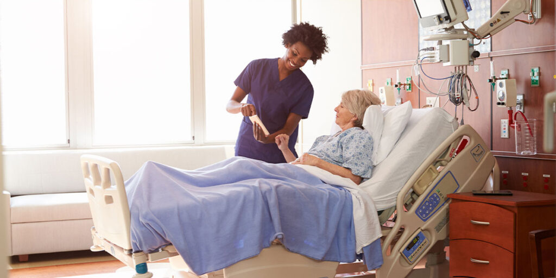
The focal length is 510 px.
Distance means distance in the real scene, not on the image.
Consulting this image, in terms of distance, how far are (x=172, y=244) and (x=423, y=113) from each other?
148 centimetres

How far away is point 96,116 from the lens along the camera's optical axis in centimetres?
468

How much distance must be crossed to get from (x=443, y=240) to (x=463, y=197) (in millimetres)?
462

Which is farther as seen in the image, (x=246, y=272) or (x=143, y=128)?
(x=143, y=128)

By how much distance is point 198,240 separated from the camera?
1.96m

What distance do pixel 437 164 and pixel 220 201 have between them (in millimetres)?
1163

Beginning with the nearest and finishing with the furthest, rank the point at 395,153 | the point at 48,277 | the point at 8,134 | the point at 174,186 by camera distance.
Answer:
1. the point at 174,186
2. the point at 395,153
3. the point at 48,277
4. the point at 8,134

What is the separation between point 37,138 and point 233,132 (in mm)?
1799

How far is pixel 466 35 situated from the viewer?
2.80m

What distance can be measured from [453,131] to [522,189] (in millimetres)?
598

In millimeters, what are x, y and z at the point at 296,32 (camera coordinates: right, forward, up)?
(98, 2770, 572)

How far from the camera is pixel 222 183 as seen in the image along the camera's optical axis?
226cm

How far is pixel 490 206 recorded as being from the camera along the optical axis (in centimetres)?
225

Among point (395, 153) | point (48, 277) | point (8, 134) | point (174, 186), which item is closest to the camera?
point (174, 186)

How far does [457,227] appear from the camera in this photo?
7.82 feet

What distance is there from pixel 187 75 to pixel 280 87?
7.33 ft

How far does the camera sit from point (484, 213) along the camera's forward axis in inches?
89.4

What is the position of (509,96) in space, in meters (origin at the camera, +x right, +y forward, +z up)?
(1.24, 2.75, 0.22)

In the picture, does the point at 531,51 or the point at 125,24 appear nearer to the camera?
the point at 531,51

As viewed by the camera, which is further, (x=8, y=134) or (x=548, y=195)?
(x=8, y=134)

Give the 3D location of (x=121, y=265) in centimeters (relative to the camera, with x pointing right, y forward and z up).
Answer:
(-106, 351, -86)

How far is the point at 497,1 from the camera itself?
2.90m

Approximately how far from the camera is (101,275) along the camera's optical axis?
3.22 m
